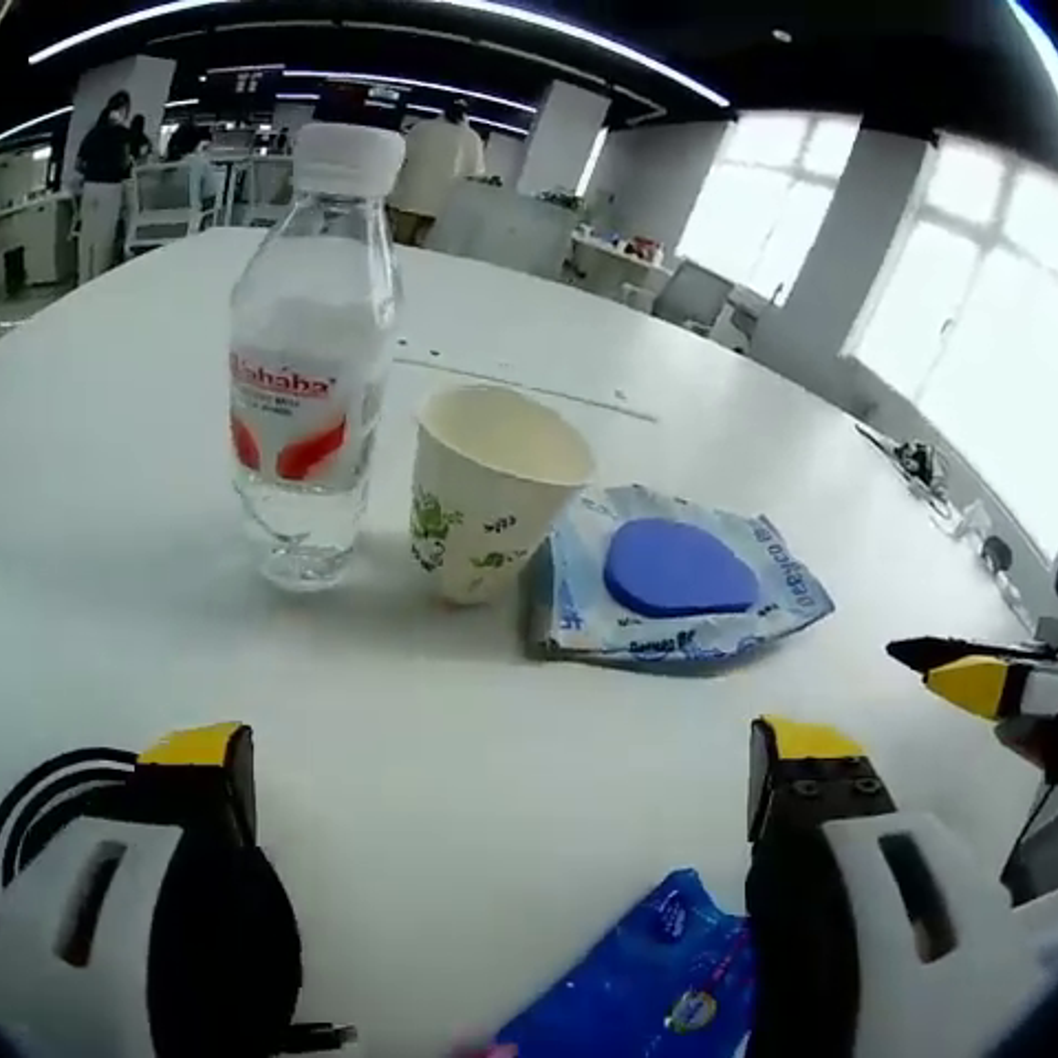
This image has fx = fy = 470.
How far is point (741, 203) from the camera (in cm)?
284.2
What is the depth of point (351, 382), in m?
0.13
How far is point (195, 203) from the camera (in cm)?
165.9
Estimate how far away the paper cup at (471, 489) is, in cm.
20.4
